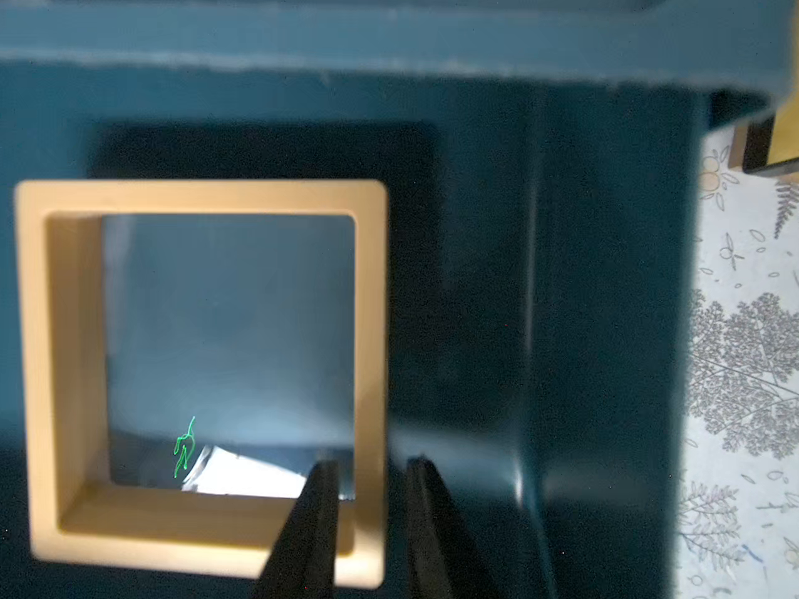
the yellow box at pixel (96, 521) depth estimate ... 10.2 centimetres
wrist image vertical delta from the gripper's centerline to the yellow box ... 1.5 centimetres down
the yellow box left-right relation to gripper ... left
